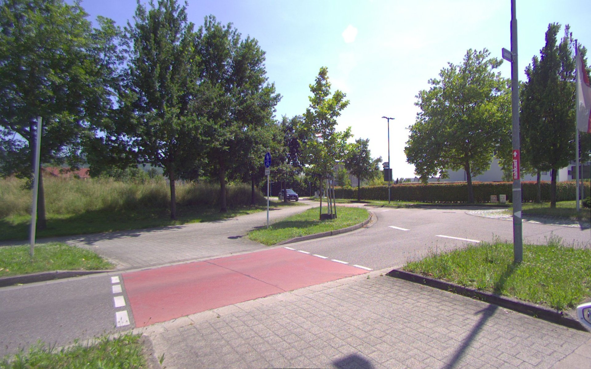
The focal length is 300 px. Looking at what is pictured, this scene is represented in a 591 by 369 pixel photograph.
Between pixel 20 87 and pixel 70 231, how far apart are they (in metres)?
6.32

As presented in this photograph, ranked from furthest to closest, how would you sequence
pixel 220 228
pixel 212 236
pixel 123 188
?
pixel 123 188
pixel 220 228
pixel 212 236

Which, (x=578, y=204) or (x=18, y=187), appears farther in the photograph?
(x=18, y=187)

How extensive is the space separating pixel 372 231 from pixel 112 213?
595 inches

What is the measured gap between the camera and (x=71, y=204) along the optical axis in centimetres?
1733

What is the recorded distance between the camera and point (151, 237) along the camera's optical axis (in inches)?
422

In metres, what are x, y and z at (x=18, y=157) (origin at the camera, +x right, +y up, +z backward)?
(-13.07, 1.32, -14.20)

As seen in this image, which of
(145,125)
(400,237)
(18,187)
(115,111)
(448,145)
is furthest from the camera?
(448,145)

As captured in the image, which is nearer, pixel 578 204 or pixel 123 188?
pixel 578 204

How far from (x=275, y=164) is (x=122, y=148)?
13198mm

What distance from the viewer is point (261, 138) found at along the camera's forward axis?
73.5 ft

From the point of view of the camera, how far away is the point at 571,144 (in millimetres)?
14516

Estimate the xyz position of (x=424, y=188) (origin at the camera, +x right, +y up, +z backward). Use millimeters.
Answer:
(17286, -271, -41247)

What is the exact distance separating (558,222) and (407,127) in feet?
72.2

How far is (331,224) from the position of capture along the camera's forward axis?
11.9m

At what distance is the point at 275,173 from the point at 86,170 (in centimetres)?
1639

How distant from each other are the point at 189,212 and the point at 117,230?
7137 mm

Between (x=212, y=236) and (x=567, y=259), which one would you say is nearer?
(x=567, y=259)

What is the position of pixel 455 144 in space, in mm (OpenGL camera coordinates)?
(17465, 4545, -33514)

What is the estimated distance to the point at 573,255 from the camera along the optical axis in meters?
5.93

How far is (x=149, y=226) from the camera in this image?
1448 centimetres

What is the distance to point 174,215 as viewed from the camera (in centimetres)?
1698

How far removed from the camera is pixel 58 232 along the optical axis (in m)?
12.8
